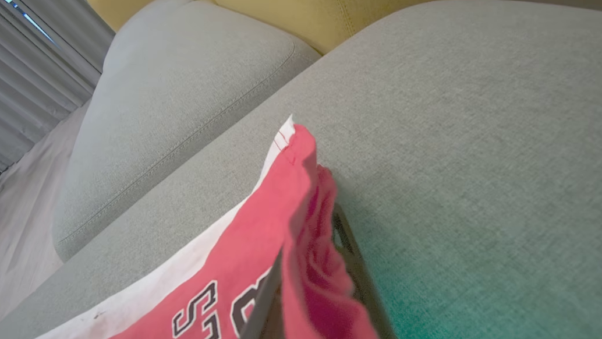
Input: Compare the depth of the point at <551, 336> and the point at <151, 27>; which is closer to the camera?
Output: point at <551, 336>
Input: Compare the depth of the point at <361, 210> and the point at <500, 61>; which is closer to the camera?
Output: point at <361, 210>
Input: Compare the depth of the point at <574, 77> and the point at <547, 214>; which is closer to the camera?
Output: point at <547, 214>
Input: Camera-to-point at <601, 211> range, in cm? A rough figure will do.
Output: 11
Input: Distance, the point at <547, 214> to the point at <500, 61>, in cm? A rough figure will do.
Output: 13
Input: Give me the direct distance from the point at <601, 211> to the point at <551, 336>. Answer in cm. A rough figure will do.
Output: 6
